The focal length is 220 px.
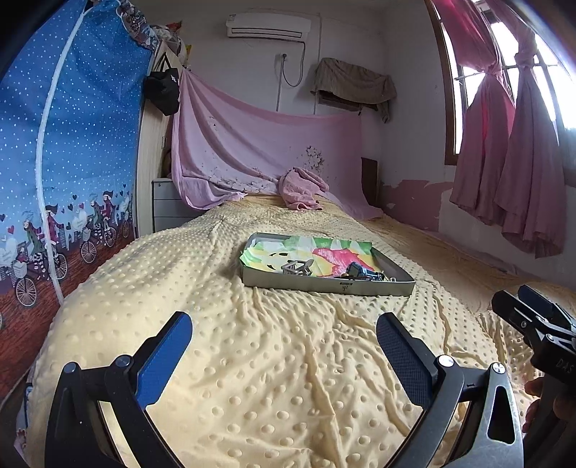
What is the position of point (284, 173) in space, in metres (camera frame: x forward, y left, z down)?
(1.686, 0.002, -0.613)

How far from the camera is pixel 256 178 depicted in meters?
1.540

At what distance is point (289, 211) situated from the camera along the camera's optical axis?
1.213 m

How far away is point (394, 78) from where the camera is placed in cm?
144.9

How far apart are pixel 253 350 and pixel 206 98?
1989mm

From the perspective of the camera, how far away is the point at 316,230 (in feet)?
2.809

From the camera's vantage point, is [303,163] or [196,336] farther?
[303,163]

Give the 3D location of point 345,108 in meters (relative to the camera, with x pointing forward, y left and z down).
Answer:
(1.738, -0.583, -1.348)

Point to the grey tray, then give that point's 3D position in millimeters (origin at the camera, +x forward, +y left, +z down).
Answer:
(326,286), at (377, -73, 62)

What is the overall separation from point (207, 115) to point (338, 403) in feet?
6.434

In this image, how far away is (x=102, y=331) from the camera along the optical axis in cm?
12.3

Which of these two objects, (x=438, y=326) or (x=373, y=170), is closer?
(x=438, y=326)

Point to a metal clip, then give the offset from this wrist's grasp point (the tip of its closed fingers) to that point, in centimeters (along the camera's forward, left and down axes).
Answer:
(297,267), offset (29.2, -2.5, -0.3)

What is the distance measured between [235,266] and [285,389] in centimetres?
27.6

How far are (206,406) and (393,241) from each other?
3.837ft

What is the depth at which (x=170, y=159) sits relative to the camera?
1.404 m

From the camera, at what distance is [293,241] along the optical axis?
60.1 cm

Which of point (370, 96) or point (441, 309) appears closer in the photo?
point (441, 309)

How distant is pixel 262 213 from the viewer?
3.647ft
